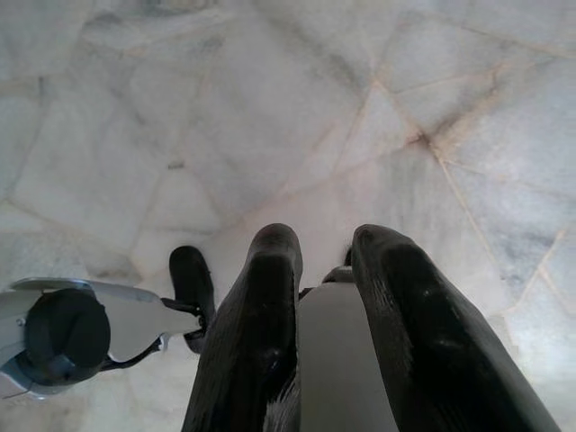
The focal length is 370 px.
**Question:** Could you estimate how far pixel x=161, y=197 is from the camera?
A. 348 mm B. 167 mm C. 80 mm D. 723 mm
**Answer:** D

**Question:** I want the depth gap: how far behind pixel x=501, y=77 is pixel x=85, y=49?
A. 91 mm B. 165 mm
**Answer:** B

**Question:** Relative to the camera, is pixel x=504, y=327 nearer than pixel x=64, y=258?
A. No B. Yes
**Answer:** B

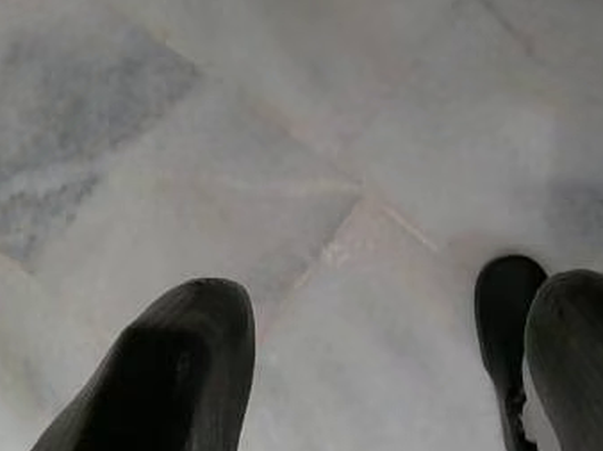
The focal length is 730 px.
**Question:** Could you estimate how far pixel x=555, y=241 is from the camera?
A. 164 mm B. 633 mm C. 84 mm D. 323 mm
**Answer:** B

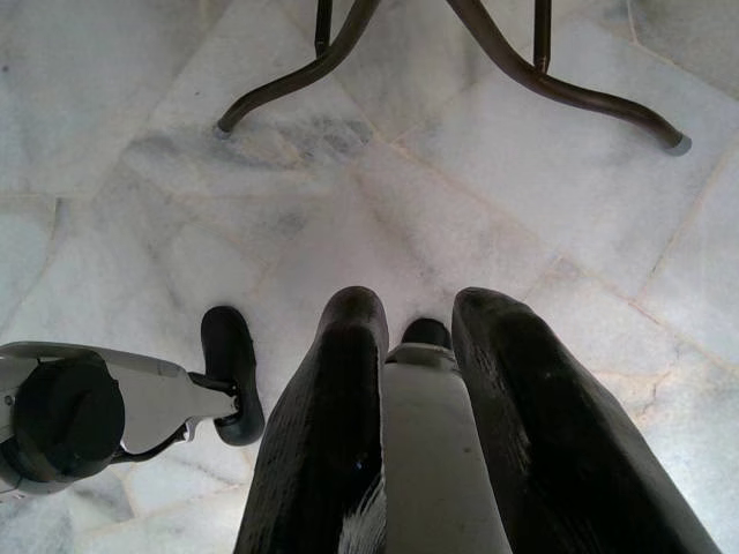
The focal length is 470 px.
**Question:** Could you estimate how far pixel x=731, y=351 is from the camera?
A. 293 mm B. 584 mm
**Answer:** B

